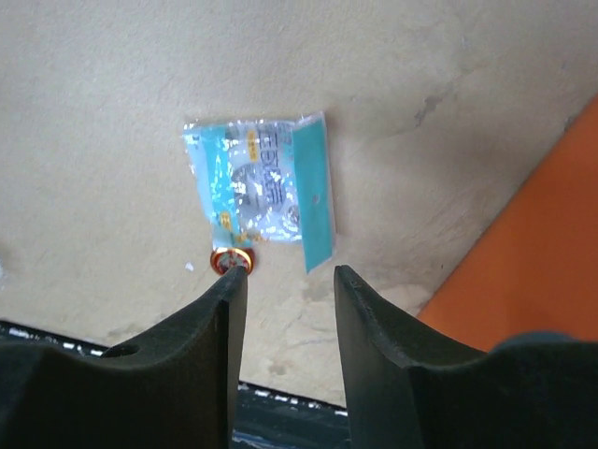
The estimated depth of the point at (298,113) from the camera is 197 mm.
The z-distance from the camera to the point at (21,171) is 220 mm.
By my estimate, the point at (473,267) is 220 mm from the camera.
Of the two, the point at (127,300) and the point at (555,131), the farther is the point at (127,300).
The point at (33,62) appears at a camera distance of 188 mm.
In this image, the depth of the point at (511,148) is roughly 201 mm.
The direct distance between the point at (298,113) and the point at (555,131) works out to 124 mm.
